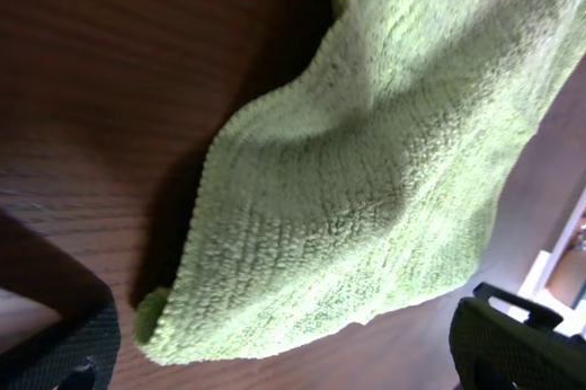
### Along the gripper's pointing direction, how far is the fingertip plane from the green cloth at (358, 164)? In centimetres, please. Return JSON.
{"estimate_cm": 4.2}

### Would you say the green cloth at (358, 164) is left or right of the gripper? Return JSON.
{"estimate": "right"}

